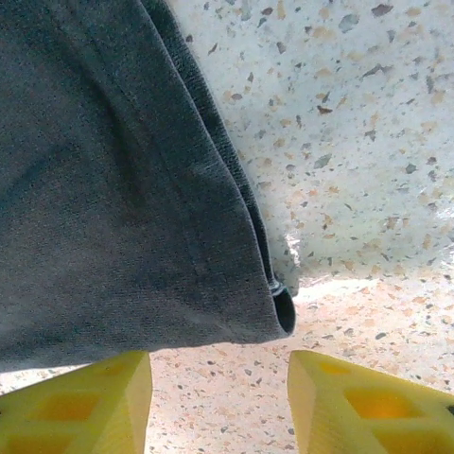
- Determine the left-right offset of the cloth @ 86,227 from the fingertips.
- I'd say 4.1 centimeters left.
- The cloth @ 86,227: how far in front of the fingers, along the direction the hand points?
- About 3.6 centimeters.
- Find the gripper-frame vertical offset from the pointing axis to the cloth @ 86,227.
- Move 2.2 centimeters up.
